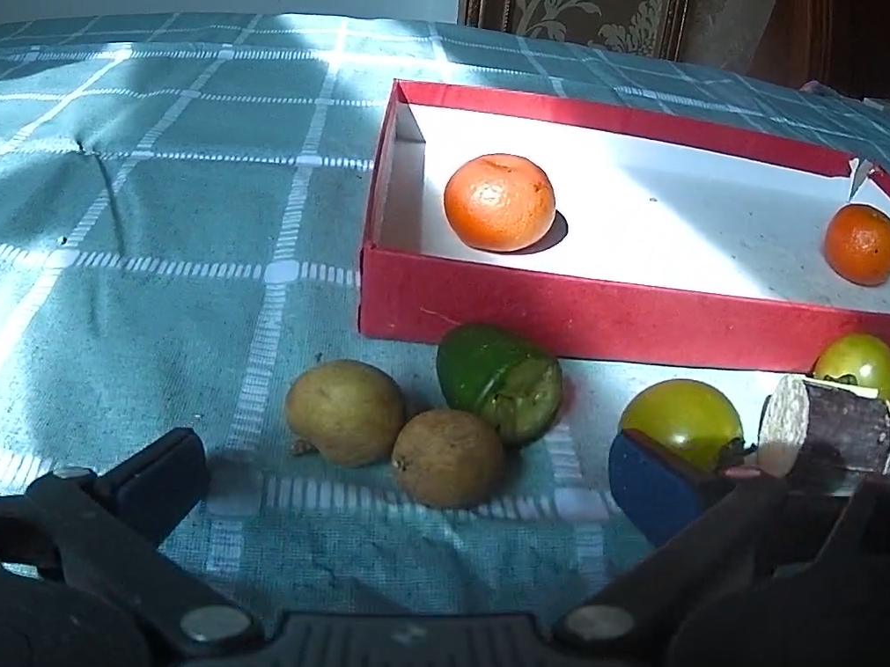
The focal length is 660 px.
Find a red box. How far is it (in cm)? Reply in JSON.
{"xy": [687, 256], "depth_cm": 28.3}
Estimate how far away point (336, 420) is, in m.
0.156
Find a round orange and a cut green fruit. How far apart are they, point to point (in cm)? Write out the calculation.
Round orange: pixel (502, 204), depth ≈ 24.8 cm
Cut green fruit: pixel (492, 371), depth ≈ 17.0 cm
Gap across the image ≈ 5.4 cm
Depth gap = 24.8 - 17.0 = 7.8 cm
Distance = √(gap across the image² + depth gap²) = √(5.4² + 7.8²) = 9.5 cm
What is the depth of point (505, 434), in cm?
17.2
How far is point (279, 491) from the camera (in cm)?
15.5
